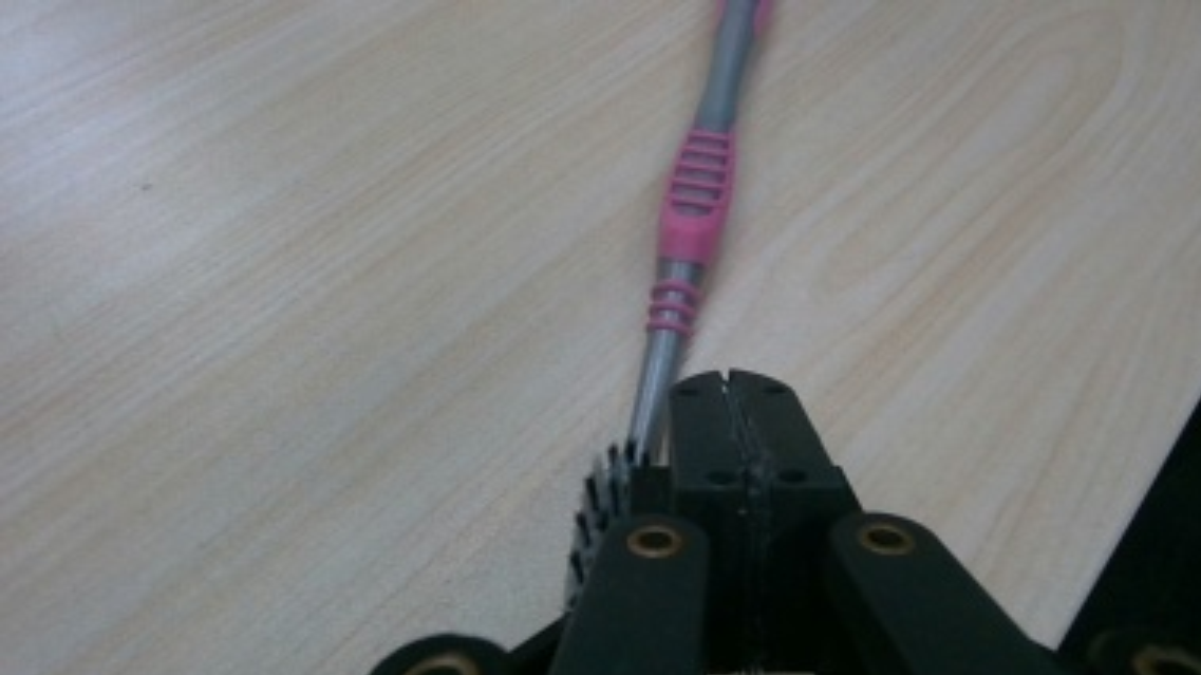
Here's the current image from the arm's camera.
[request] Can the hand, opened 3 centimeters, get around the pink handle at (698, 198)? Write 1 for yes and 0 for no.
[reply] 1
